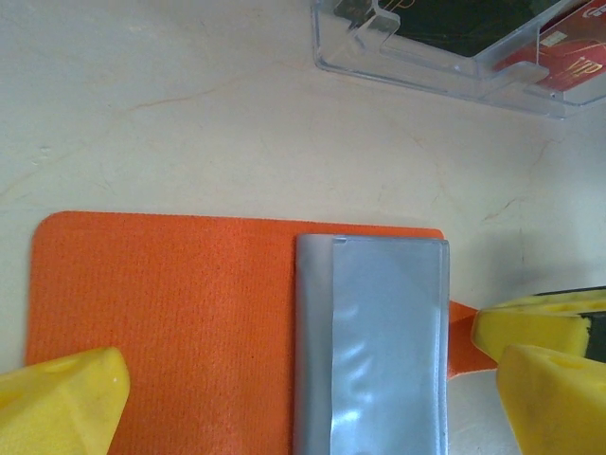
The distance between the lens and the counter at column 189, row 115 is 110 mm.
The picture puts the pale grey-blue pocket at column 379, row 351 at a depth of 132 mm.
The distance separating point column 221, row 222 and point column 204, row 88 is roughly 41 mm.
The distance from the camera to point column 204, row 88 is 112 mm.
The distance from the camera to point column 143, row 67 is 103 mm.
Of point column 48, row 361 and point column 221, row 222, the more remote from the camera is point column 221, row 222.
